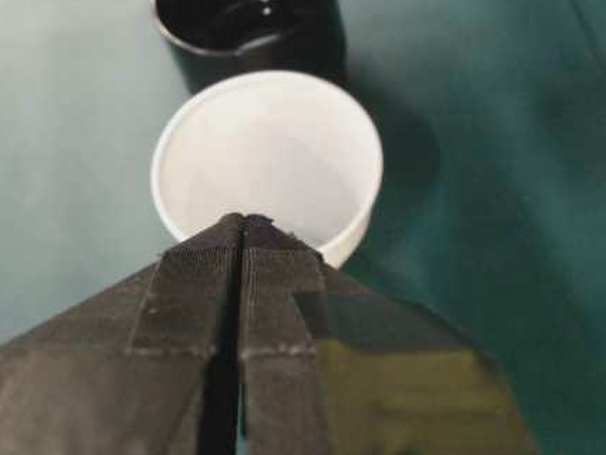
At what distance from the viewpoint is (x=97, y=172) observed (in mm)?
395

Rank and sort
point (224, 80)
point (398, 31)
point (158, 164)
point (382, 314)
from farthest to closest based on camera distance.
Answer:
point (398, 31) → point (224, 80) → point (158, 164) → point (382, 314)

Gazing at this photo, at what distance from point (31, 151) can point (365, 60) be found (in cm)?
16.1

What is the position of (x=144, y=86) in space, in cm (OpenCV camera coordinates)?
(-7.5, -6.7, 41.7)

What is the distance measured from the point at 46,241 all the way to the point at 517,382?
0.20 m

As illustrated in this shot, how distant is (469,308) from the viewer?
33.4 cm

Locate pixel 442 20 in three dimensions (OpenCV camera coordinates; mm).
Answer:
(65, -96, 409)

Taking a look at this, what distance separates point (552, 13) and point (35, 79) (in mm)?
248

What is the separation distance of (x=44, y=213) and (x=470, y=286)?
18.8cm

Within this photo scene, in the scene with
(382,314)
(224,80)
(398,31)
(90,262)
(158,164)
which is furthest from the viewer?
(398,31)

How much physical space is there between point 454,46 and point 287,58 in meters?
0.11

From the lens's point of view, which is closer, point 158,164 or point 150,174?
point 158,164

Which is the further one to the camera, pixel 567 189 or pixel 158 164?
pixel 567 189

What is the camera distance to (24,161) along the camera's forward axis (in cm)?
40.5

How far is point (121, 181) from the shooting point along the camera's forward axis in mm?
391

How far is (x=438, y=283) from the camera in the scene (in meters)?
0.34

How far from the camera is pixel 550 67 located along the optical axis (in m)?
0.39

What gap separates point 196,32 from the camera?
36.5 cm

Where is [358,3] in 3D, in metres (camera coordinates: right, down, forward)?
(0.027, -0.108, 0.423)

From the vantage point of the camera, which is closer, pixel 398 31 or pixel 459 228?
pixel 459 228

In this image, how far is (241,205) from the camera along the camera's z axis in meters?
0.35

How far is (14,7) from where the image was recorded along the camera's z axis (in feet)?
1.51

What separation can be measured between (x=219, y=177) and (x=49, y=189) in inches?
3.92
